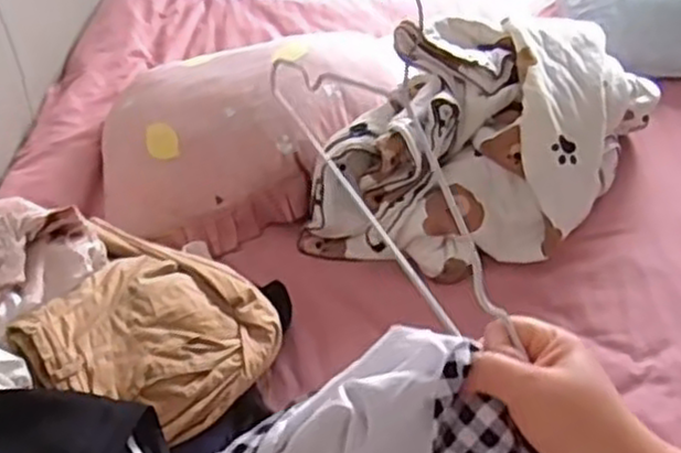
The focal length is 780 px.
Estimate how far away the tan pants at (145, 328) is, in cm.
92.1
